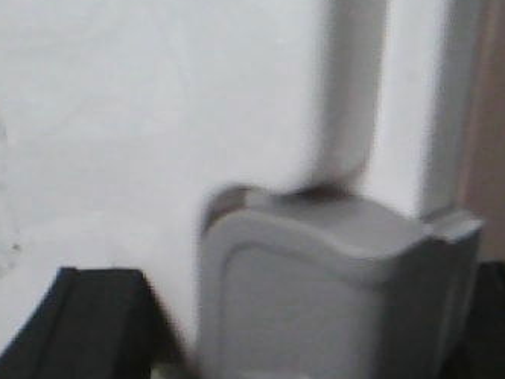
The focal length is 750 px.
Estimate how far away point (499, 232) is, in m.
0.10
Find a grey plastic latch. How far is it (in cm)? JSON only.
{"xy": [333, 296], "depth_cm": 7.8}
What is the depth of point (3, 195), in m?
0.14
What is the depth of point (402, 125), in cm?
8.0
